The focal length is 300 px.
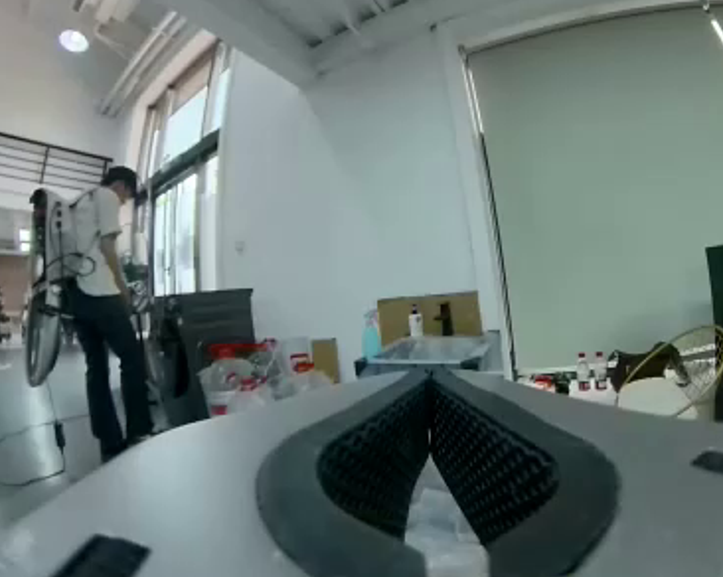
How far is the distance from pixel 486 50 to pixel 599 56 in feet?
2.381

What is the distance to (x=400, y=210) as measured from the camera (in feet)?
5.473

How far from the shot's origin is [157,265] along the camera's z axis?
14.023 ft

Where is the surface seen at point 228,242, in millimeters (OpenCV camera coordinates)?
(-1199, -377, 2630)

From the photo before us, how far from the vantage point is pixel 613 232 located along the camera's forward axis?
3.892 feet

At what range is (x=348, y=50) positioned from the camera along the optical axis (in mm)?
1677

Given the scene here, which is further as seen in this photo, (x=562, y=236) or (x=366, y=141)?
(x=366, y=141)

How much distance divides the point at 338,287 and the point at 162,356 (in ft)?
3.858

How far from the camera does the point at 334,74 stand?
1.850m

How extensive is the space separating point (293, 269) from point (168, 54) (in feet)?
14.901

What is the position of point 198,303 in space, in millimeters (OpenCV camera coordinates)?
(-959, 113, 1746)

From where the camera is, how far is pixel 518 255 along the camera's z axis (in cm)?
150.5

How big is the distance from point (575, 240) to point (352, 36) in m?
2.000

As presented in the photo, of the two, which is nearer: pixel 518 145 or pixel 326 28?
pixel 518 145

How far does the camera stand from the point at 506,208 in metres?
1.506

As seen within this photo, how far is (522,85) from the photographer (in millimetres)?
1322

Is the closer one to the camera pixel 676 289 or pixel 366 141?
pixel 676 289

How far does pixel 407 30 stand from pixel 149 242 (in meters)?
4.789

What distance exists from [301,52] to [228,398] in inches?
88.91

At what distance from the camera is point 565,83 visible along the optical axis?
1175 millimetres

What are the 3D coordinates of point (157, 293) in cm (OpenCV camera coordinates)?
(-308.6, 18.6, 431.2)
